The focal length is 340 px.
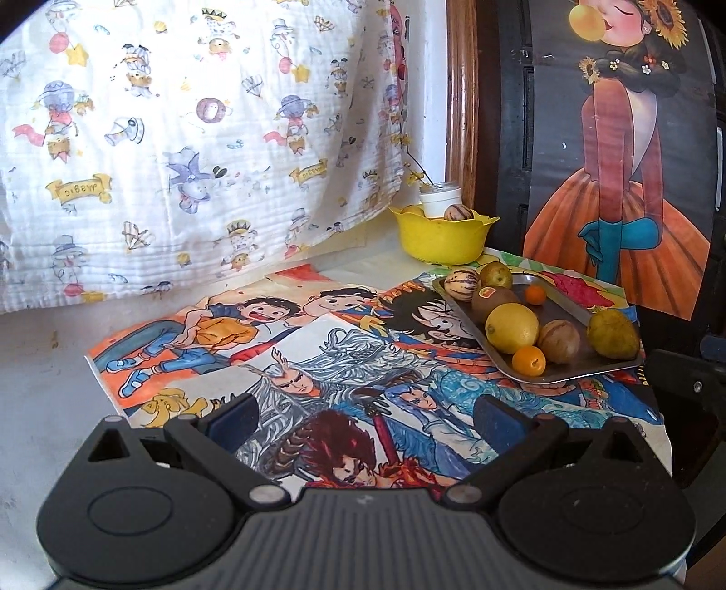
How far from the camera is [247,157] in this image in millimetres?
352

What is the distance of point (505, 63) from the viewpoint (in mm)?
713

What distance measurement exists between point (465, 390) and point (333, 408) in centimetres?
11.8

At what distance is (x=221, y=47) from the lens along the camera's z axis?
276 mm

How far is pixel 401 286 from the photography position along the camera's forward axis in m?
0.53

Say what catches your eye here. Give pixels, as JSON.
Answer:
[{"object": "counter", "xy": [41, 409]}]

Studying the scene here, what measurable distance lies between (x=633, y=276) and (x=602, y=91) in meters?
0.53

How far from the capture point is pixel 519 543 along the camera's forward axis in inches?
1.63

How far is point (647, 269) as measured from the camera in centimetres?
69.6

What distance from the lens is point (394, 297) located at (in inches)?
19.43

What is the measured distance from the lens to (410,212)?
2.168 ft

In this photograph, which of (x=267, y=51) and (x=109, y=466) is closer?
(x=109, y=466)

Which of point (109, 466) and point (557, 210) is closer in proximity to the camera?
point (109, 466)

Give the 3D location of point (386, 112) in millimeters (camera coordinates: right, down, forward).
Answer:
(40, -393, 567)

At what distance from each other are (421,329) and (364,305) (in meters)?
0.09

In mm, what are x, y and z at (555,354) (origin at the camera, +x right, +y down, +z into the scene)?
(192, 40, 301)

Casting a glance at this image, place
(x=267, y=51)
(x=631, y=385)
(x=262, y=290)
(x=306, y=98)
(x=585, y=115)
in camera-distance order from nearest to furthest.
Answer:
(x=631, y=385) < (x=267, y=51) < (x=306, y=98) < (x=262, y=290) < (x=585, y=115)

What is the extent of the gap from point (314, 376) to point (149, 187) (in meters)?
0.26
